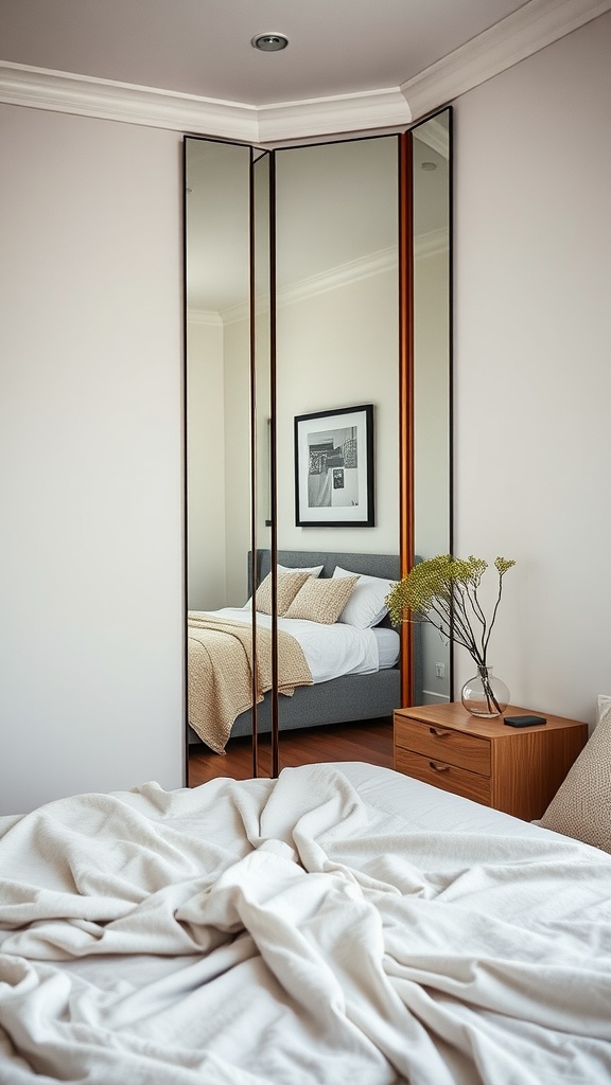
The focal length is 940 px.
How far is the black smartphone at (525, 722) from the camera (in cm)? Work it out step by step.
Edge pixels: (503, 723), (546, 720)
Real span parallel to the image plane ≈ 13.9 cm
Apparent span = √((546 - 503)² + (723 - 720)²) = 43 px
Distance from the camera = focal length · real span / apparent span = 940 · 13.9 / 43 = 303.9 cm
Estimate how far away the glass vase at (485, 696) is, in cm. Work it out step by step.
Edge pixels: (469, 679), (502, 714)
Real span parallel to the image plane ≈ 16.3 cm
Apparent span = √((502 - 469)² + (714 - 679)²) = 48 px
Distance from the camera = focal length · real span / apparent span = 940 · 16.3 / 48 = 319.2 cm
